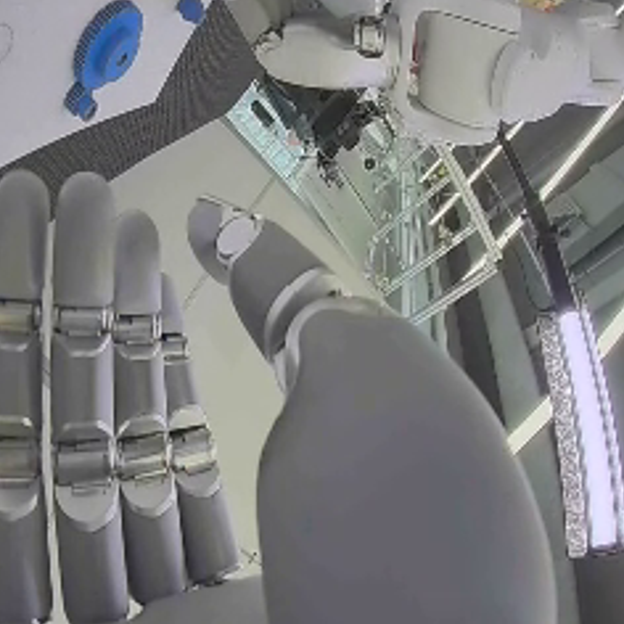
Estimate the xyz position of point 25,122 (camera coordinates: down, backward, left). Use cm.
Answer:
(-12.1, -19.5, 20.2)

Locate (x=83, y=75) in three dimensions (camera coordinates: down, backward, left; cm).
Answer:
(-14.7, -20.9, 15.9)

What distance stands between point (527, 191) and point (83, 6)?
84.2 centimetres

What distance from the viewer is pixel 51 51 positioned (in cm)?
17.5

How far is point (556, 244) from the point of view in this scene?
699 mm

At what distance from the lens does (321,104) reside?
6.405ft

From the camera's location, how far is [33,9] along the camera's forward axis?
0.136 meters

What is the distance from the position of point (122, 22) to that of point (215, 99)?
443 millimetres

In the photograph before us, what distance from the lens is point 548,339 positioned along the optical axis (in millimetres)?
649

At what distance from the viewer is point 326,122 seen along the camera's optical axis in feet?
6.663

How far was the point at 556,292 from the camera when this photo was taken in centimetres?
67.1

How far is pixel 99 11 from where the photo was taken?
191 millimetres

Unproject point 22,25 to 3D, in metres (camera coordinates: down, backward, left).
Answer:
(-0.139, -0.136, 0.152)

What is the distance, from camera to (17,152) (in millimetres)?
206
